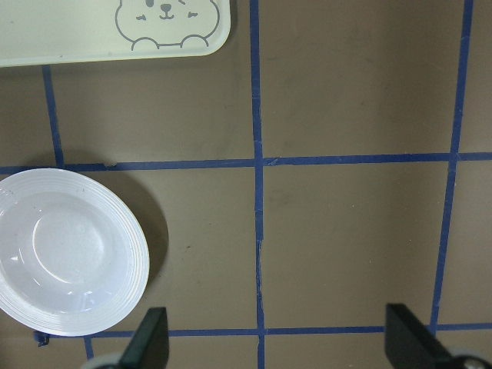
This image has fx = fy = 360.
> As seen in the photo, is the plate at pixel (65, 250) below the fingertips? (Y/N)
N.
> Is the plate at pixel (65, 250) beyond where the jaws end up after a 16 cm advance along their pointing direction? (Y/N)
Y.
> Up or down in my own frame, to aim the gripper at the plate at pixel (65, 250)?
Shift down.
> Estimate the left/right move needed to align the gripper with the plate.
Should be 24.9 cm left.
